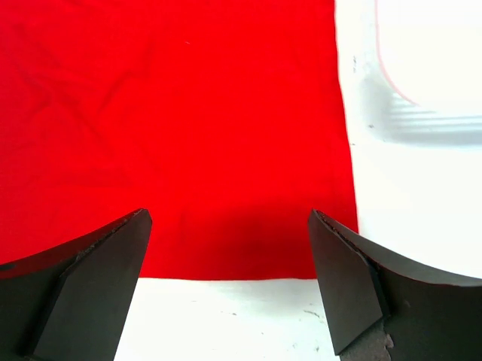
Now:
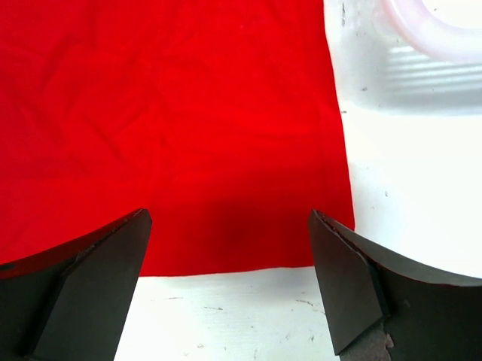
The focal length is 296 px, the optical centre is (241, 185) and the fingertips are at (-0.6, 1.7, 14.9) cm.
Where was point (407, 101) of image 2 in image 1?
[411, 138]
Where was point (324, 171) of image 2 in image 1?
[332, 192]
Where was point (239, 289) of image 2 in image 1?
[251, 297]
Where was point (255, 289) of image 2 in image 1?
[266, 298]
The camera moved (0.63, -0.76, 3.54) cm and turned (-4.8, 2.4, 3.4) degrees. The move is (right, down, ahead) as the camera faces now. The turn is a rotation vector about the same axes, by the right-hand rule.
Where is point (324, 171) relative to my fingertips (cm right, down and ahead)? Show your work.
In image 1: (332, 192)
Lens distortion: small
With the camera's turn undone = (332, 192) rotated by (4.8, -2.4, -3.4) degrees = (318, 162)
Disparity in y = 162 - 171 = -9 px, too small to triangulate
Depth ~ 23.1 cm
Right of the camera = (x - centre x) * depth / focal length = (324 - 241) * 23.1 / 296 = 6.5 cm
Down from the camera = (y - centre y) * depth / focal length = (171 - 185) * 23.1 / 296 = -1.1 cm
From the fingertips = (right, down, depth) - fingertips = (6.5, -1.1, 23.1) - (-0.6, 1.7, 14.9) = (7.1, -2.8, 8.2) cm
Between the fingers? no
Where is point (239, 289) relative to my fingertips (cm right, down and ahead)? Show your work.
In image 1: (251, 297)
Lens distortion: small
With the camera's turn undone = (251, 297) rotated by (4.8, -2.4, -3.4) degrees = (244, 269)
Disparity in y = 269 - 289 = -20 px
Pixels from centre = 269 - 185 = 84 px
Depth = (focal length * move down - pixels from centre * move ahead) / disparity = (296 * (-0.76) - 84 * 3.54) / (-20) = (-224.96 - 297.36) / (-20) = -522.32 / (-20) = 26.1 cm
Right of the camera = (x - centre x) * depth / focal length = (239 - 241) * 26.1 / 296 = -0.2 cm
Down from the camera = (y - centre y) * depth / focal length = (289 - 185) * 26.1 / 296 = 9.2 cm
From the fingertips = (right, down, depth) - fingertips = (-0.2, 9.2, 26.1) - (-0.6, 1.7, 14.9) = (0.4, 7.5, 11.2) cm
Between the fingers? no
